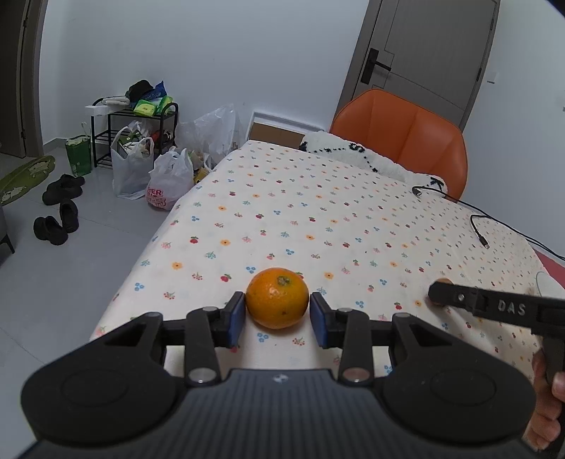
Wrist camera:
depth from camera for the orange at 277,293
Options: 0.030 metres | 0.138 metres | 0.064 metres | 0.014 metres
=> 0.138 metres
Could you tell me the width of the orange at 277,293?
Options: 0.011 metres | 0.062 metres | 0.020 metres | 0.035 metres
=> 0.035 metres
